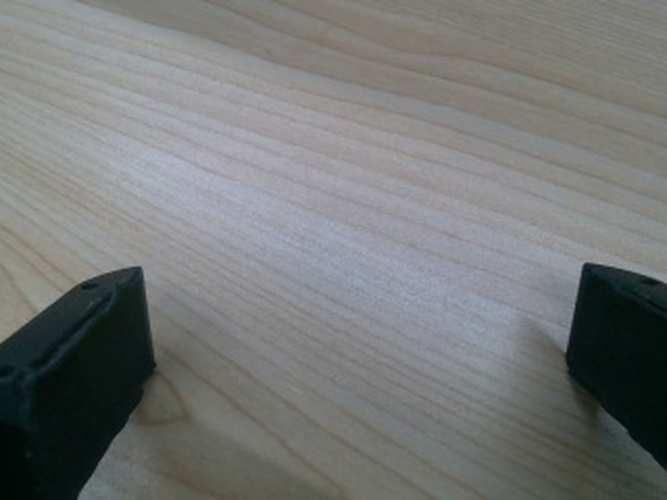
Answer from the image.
<question>Say the depth of point 659,253.
a. 116 millimeters
b. 81 millimeters
c. 39 millimeters
d. 56 millimeters</question>
<answer>a</answer>
<question>In this picture, how far from the camera is point 126,407?
a. 76 millimeters
b. 149 millimeters
c. 20 millimeters
d. 39 millimeters</question>
<answer>a</answer>
<question>What's the camera depth reading for point 9,76?
a. 65 millimeters
b. 288 millimeters
c. 136 millimeters</question>
<answer>c</answer>
<question>how far point 574,380 from point 401,146
a. 72 millimeters
b. 51 millimeters
c. 36 millimeters</question>
<answer>a</answer>
<question>Tell which is farther away: point 401,146 or point 151,394.
a. point 401,146
b. point 151,394</question>
<answer>a</answer>
<question>How far is it from point 151,394 over to point 511,359?
a. 161 millimeters
b. 80 millimeters</question>
<answer>b</answer>
